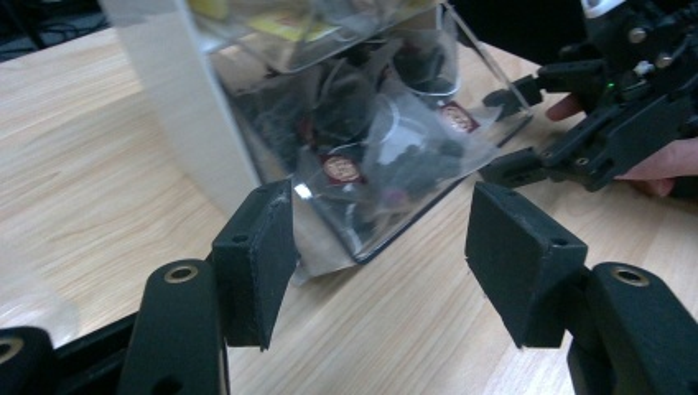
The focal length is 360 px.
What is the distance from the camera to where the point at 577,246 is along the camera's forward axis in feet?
0.23

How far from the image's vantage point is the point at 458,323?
19.0 centimetres

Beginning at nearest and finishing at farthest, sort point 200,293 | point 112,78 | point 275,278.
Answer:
point 200,293 → point 275,278 → point 112,78

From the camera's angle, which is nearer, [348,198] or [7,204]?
[348,198]

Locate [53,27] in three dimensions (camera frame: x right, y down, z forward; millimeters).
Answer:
(-1286, -743, 1543)

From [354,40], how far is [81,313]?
0.20 meters

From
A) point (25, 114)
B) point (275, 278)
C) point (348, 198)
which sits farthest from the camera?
point (25, 114)

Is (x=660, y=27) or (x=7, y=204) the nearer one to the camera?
(x=660, y=27)

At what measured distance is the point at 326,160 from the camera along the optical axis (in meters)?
0.15

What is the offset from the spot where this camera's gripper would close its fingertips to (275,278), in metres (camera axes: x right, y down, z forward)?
(-0.027, 0.012, -0.028)

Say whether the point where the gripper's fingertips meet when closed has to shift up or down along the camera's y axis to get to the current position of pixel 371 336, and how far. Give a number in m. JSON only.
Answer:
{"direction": "down", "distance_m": 0.065}

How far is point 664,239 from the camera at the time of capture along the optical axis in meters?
0.23

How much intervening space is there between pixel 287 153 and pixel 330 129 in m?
0.02

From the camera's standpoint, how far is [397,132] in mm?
158

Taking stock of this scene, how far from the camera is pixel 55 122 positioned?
0.945ft

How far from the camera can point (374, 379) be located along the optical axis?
6.77 inches

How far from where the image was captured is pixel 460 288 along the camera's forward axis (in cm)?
20.3

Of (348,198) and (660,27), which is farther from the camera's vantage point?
(660,27)

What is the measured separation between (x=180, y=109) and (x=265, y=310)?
0.13 meters

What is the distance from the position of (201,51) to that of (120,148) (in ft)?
0.65

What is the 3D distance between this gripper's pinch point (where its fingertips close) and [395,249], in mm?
109

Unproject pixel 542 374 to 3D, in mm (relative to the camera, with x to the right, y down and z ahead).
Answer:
(95, 87, 174)

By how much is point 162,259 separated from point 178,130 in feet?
0.25

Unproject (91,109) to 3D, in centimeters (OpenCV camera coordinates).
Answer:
(-21.8, -7.5, 30.0)

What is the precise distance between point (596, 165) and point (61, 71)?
1.446 feet

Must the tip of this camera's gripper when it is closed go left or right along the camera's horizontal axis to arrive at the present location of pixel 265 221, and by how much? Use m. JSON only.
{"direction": "left", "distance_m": 0.028}

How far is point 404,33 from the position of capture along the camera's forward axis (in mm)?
180
